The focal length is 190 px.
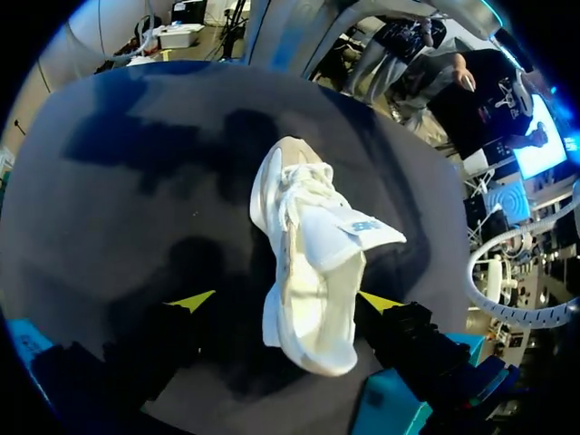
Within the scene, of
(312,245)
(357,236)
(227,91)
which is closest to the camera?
(357,236)

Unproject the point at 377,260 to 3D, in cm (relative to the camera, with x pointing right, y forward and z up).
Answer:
(15.7, 30.8, -6.8)

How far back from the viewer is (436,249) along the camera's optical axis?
1.278ft

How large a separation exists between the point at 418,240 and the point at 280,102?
0.415 meters

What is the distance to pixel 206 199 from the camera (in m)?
0.237

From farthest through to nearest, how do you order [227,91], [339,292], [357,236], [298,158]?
[227,91], [298,158], [339,292], [357,236]

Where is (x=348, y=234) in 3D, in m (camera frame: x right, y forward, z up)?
(0.036, 0.112, -0.007)

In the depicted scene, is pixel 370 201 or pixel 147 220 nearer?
pixel 147 220

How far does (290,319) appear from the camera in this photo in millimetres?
154

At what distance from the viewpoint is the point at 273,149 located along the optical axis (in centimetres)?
23.1

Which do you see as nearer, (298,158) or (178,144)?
(298,158)

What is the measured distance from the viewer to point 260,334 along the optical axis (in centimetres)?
22.1

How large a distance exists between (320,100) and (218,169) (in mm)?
278

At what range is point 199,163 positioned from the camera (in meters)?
0.244

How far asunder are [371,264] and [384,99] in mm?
2647

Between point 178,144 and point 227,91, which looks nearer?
point 178,144

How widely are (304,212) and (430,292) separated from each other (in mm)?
425

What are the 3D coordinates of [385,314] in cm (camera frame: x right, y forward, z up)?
(4.3, 6.9, -4.0)

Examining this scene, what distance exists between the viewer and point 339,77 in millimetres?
1632

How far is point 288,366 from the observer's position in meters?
0.220

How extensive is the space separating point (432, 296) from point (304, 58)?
894mm

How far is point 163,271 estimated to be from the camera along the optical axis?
19.9cm

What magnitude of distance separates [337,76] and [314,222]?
7.430 feet
